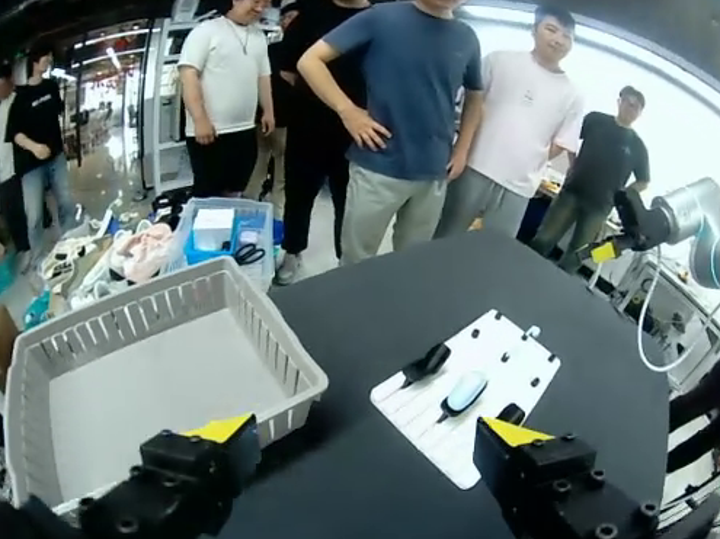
> I want to know how far the spot at pixel (x=268, y=327) is from the camera. I need it in cm.
The depth at the spot at pixel (x=268, y=327) is 31.8 cm.
> Which one is deeper in the image, the spot at pixel (x=118, y=347) or the spot at pixel (x=531, y=183)?
Checking the spot at pixel (x=531, y=183) against the spot at pixel (x=118, y=347), the farther from the camera turns out to be the spot at pixel (x=531, y=183).
> What depth would a depth sensor at the camera report for the spot at pixel (x=408, y=339), in cm?
The spot at pixel (x=408, y=339) lies at roughly 42.5 cm from the camera.
